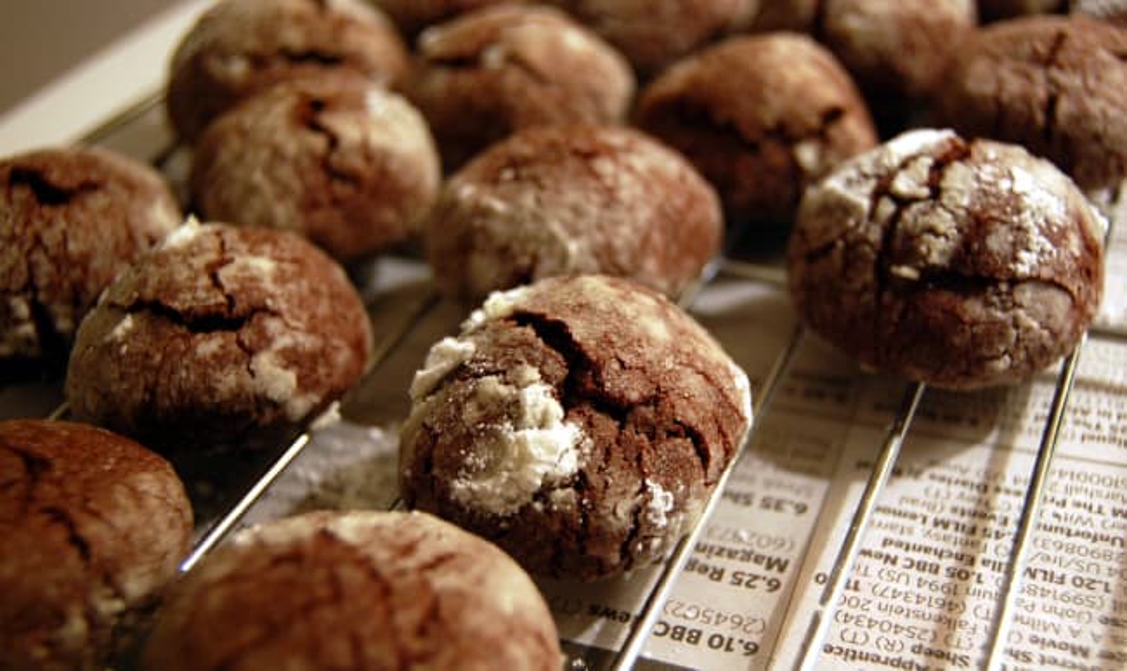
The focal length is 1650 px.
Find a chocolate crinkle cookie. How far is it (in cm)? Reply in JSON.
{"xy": [573, 425], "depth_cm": 19.5}
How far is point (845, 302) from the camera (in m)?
0.222
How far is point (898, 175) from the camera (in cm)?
22.2
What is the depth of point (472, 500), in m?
0.194
